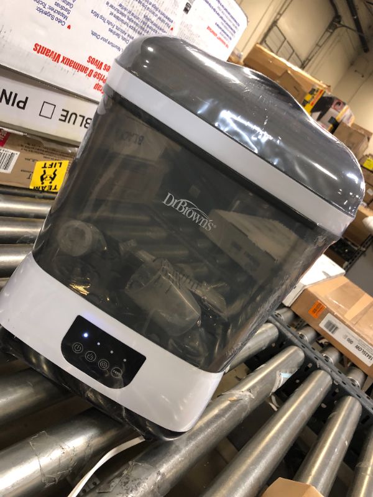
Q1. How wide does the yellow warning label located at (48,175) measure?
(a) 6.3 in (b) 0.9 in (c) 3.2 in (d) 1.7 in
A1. c

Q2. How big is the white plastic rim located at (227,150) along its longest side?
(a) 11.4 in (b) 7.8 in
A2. a

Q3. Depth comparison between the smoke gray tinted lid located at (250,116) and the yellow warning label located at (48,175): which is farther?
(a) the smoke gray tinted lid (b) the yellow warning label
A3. b

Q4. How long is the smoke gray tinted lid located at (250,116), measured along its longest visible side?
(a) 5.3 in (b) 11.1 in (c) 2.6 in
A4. b

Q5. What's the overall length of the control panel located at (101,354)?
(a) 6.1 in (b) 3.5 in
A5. b

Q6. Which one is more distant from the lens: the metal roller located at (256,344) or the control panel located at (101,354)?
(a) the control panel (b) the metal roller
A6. b

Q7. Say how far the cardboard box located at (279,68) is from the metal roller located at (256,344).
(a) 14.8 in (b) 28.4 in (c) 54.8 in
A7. c

